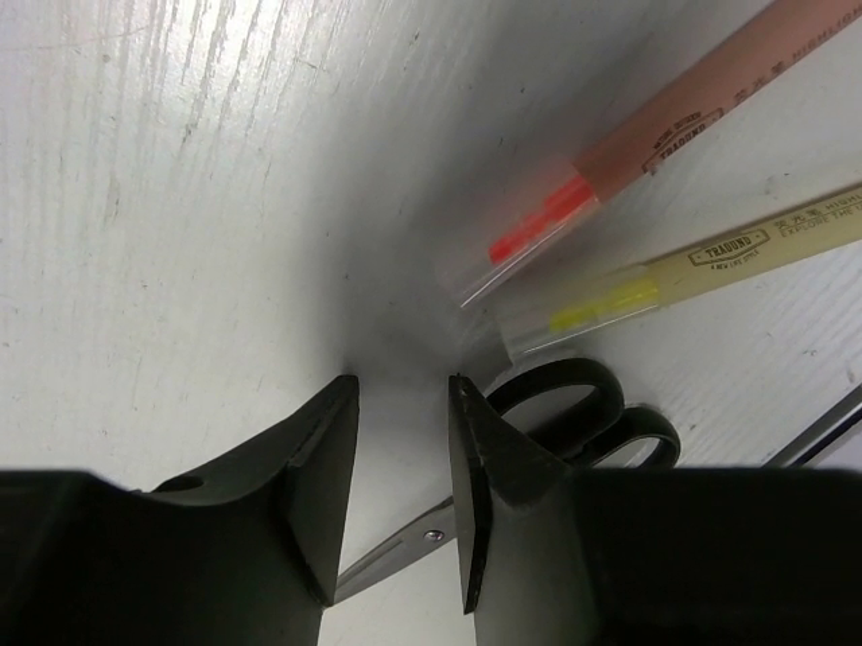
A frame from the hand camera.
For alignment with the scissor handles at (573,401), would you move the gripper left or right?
Confirmed: right.

